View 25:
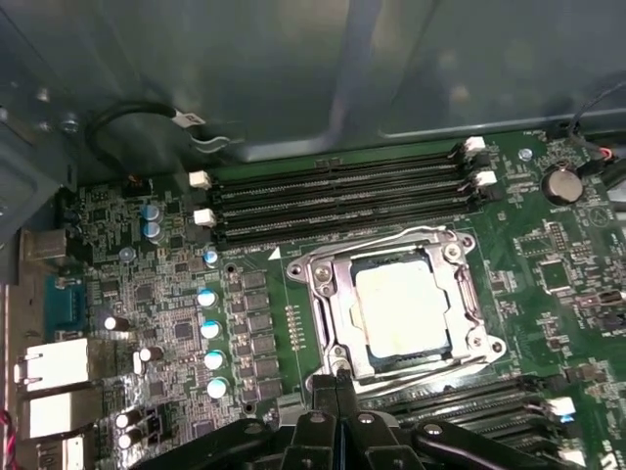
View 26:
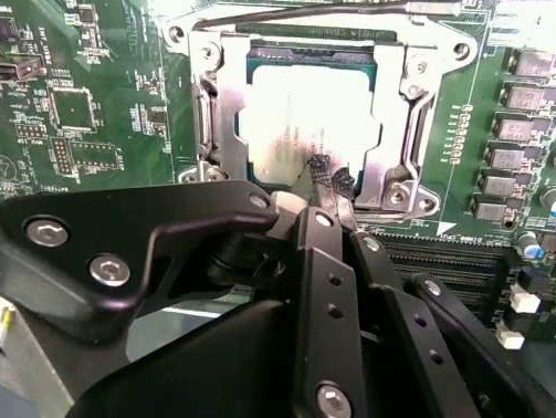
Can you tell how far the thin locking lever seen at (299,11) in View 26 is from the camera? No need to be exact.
140 mm.
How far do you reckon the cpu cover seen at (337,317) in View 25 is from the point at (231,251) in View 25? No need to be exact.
63 mm.
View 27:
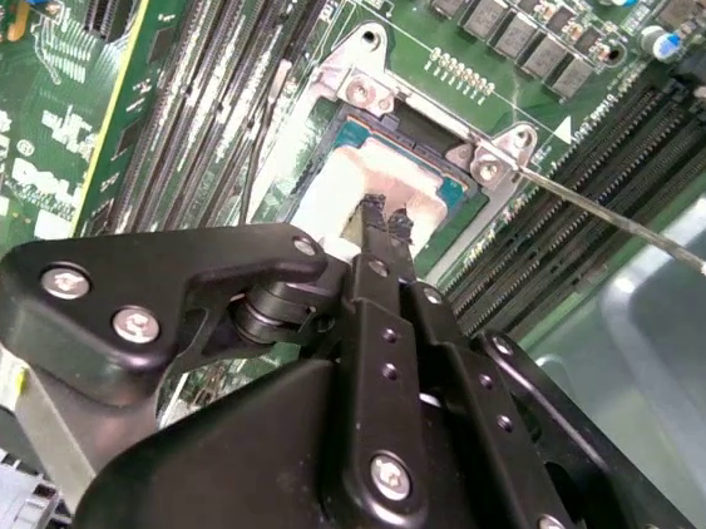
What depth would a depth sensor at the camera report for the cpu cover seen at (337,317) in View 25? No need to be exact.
188 mm.
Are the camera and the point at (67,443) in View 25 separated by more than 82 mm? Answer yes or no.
Yes.
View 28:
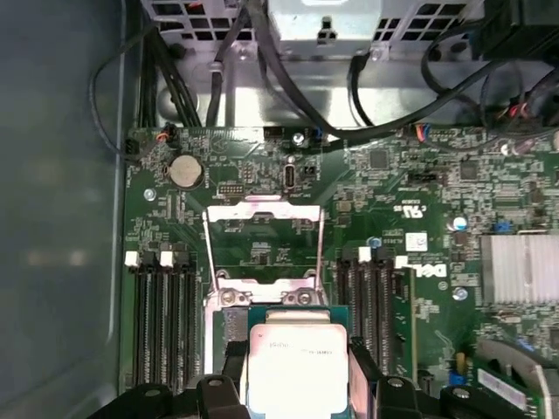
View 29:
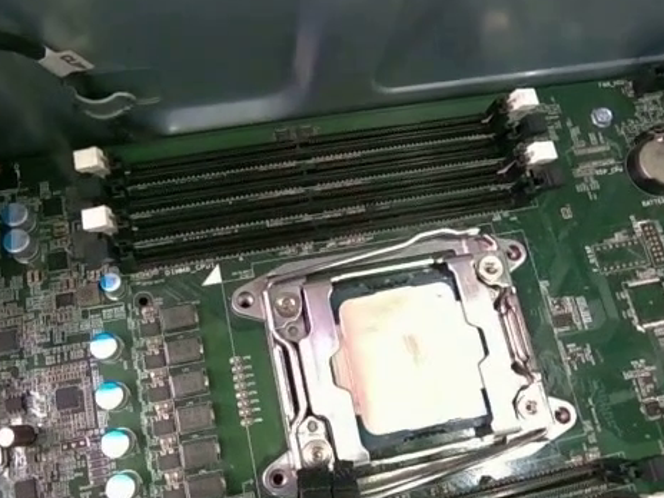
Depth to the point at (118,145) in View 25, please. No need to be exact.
173 mm.
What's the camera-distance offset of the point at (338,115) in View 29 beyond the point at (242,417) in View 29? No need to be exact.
37 mm.
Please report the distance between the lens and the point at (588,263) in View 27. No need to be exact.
179 mm.
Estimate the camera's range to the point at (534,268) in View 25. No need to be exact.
210 mm.
